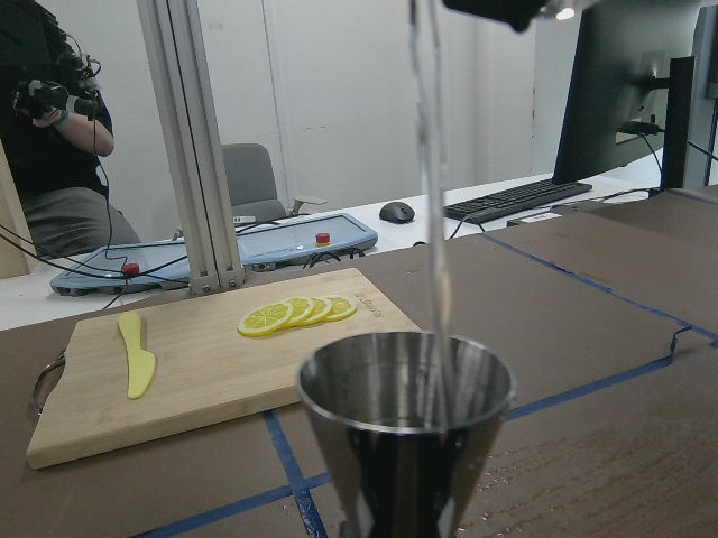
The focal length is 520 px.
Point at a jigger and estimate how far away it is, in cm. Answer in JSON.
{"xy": [405, 470], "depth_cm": 10.3}
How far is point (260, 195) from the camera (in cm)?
220.3
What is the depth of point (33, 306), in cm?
95.8
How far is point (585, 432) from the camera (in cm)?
36.9
